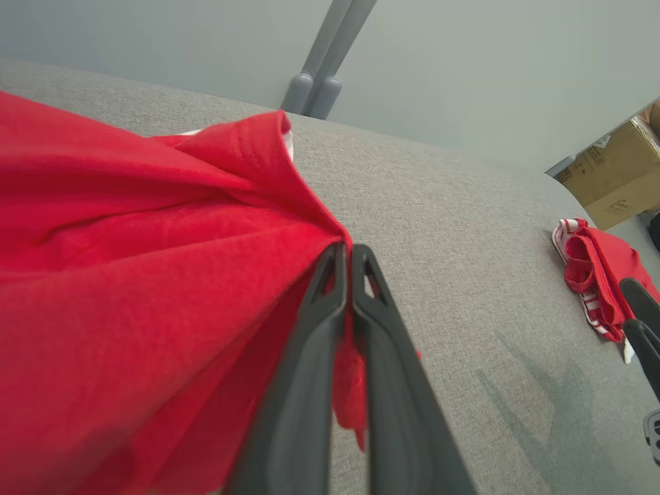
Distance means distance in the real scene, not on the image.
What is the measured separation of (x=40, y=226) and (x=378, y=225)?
0.676 ft

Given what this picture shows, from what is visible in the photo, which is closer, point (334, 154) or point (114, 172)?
point (114, 172)

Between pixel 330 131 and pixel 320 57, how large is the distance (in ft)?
0.88

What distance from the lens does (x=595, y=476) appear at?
25.5cm

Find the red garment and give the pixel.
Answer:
(69, 275)

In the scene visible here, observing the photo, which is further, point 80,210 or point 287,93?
point 287,93

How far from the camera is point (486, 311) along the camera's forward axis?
0.28 meters

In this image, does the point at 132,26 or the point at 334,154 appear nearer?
the point at 334,154

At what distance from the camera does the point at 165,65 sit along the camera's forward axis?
426 millimetres

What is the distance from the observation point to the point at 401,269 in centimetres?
25.3

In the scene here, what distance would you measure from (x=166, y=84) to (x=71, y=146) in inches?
14.17

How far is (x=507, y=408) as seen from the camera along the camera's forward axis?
24.1cm

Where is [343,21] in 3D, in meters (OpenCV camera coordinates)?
(0.019, -0.321, 0.460)

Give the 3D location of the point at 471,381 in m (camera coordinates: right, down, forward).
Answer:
(0.100, 0.095, 0.236)

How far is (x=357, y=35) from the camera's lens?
487mm

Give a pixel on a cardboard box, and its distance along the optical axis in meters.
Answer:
(626, 171), 0.909 meters

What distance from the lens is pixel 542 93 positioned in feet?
2.27

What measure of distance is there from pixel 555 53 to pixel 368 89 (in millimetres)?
370

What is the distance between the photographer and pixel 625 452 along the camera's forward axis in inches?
11.28
